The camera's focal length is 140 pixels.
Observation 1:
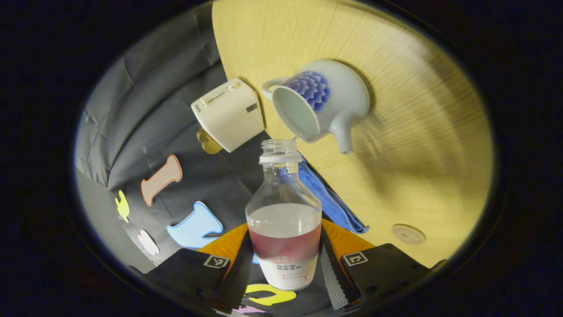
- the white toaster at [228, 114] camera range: 31.1 centimeters
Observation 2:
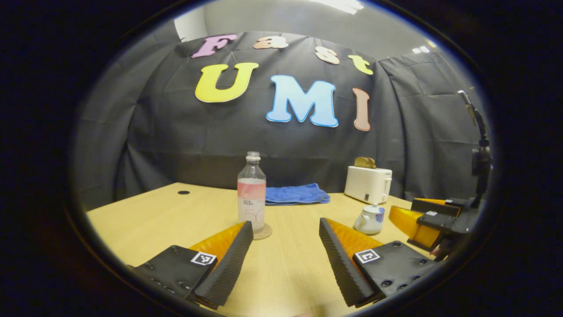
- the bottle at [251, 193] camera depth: 27.2 centimeters
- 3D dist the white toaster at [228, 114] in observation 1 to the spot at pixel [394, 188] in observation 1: 38.3 centimeters
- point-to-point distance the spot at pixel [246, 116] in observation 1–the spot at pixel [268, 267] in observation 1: 37.1 centimeters
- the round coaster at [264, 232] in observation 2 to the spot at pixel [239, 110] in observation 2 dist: 59.5 centimeters
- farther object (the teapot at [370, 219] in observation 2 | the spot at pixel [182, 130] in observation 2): the spot at pixel [182, 130] in observation 2
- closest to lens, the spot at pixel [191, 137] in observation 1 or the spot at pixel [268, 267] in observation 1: the spot at pixel [268, 267] in observation 1
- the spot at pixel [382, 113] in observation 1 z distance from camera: 11.2 centimeters
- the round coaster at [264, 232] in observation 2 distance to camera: 29.9 centimeters
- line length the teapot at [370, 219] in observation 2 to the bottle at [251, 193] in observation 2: 28.7 centimeters
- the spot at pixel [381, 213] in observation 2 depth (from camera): 25.7 centimeters
